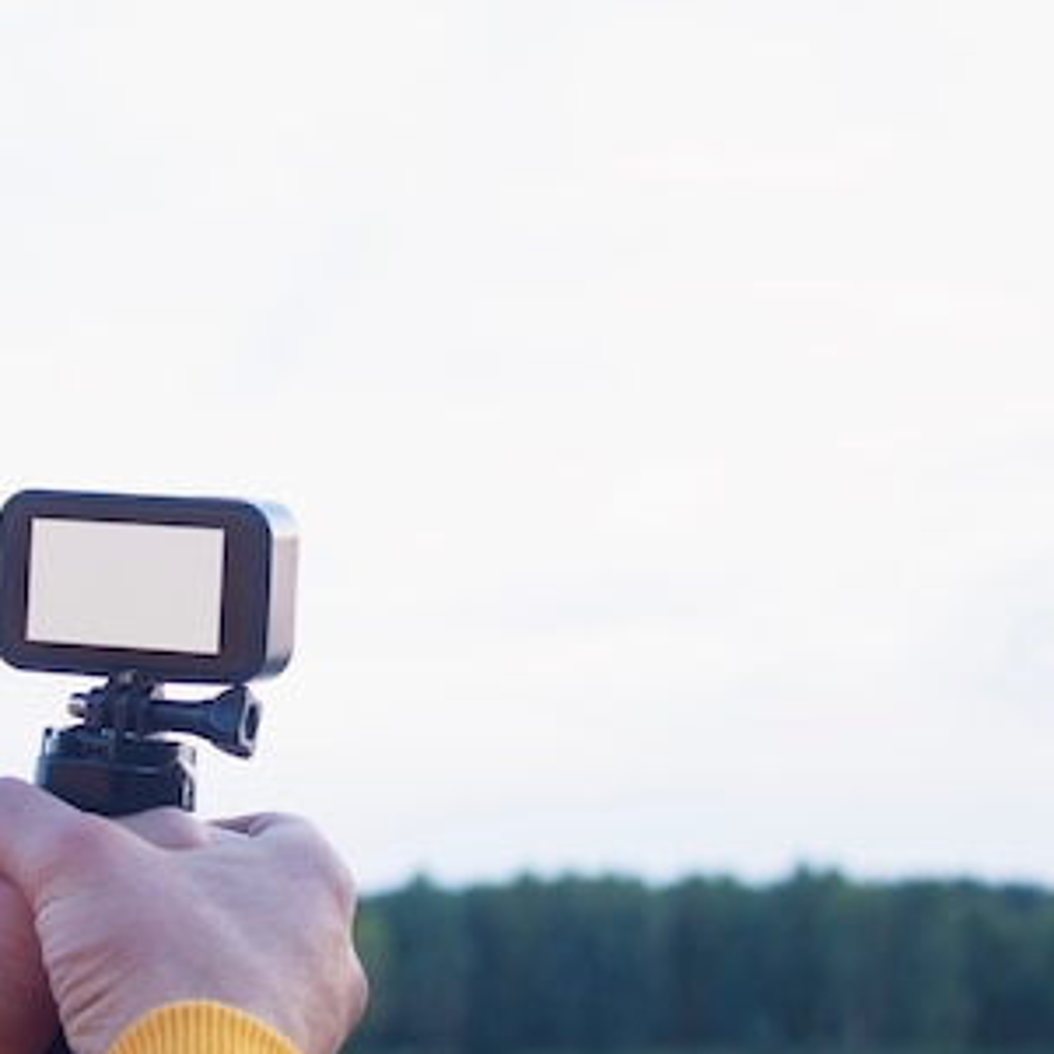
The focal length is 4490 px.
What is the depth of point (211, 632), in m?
1.010
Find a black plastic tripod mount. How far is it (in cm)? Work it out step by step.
Position in the image: (141, 744)
Edges: (36, 772), (260, 712)
Apparent size = sqrt((260 - 36)^2 + (772 - 712)^2) = 232 px
Physical size ≈ 5.3 cm
Depth = focal length * physical size / apparent size = 4490 * 5.3 / 232 = 102.6 cm
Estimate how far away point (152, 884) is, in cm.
93.1
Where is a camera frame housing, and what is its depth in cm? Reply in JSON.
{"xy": [236, 586], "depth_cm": 100.0}
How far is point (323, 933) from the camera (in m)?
0.931
